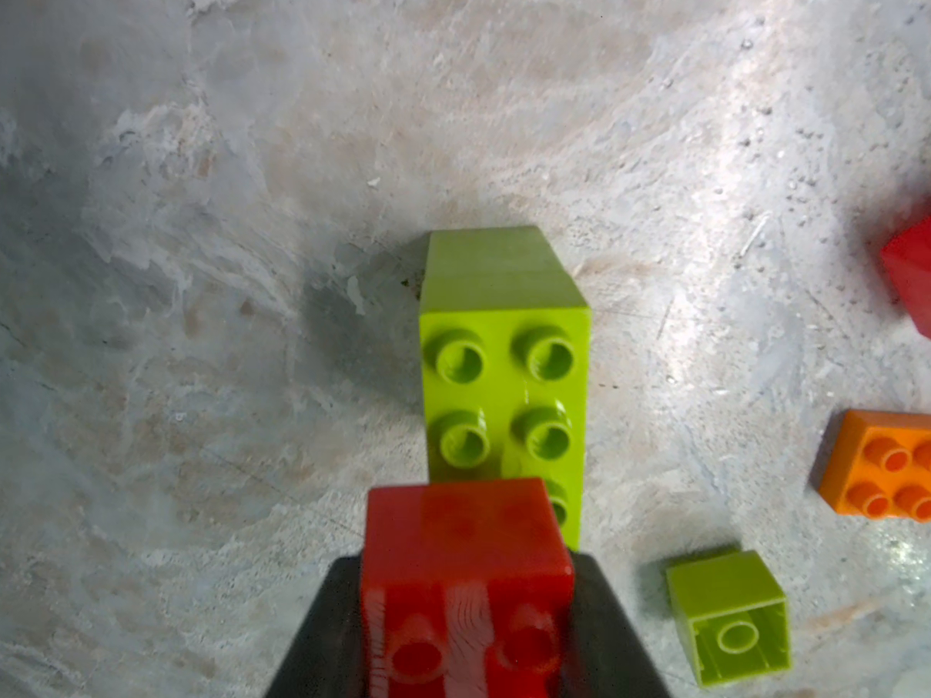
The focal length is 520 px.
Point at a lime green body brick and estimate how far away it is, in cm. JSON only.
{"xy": [502, 313], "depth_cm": 9.7}
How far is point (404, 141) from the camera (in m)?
0.140
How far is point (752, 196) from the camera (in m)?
0.146
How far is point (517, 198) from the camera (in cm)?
14.5
